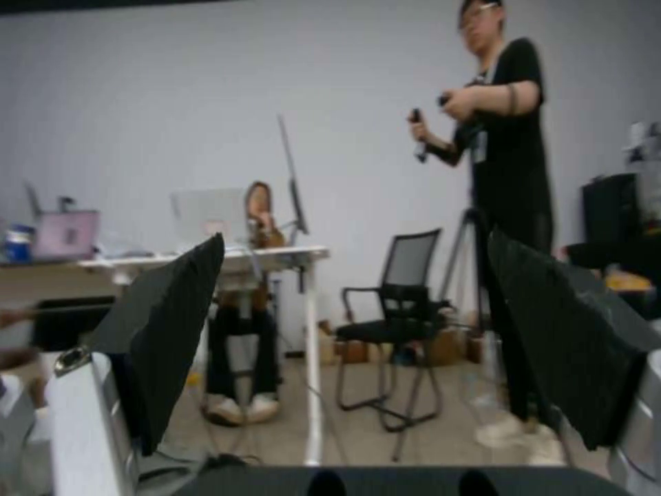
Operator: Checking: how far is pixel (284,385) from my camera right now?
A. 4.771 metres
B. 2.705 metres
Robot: B
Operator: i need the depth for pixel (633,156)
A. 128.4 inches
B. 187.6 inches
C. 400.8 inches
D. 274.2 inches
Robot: A
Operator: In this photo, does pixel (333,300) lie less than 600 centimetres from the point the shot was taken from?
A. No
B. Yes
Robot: B
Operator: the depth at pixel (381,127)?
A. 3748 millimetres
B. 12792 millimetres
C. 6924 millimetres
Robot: A
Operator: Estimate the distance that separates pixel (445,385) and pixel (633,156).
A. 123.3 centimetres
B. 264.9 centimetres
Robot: B
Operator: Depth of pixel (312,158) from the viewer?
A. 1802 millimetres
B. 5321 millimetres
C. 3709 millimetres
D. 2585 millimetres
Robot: C
